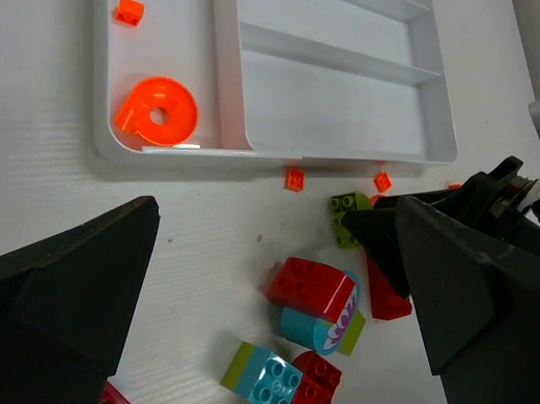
If the lime green brick @ (356,326) switched sides relative to the gripper, would it end up on the camera's left?
a. no b. yes
b
If the gripper pulled the lime green brick @ (356,326) sideways toward itself, which way would the lime green brick @ (356,326) slide, right or left, from the camera's view?
a. right b. left
b
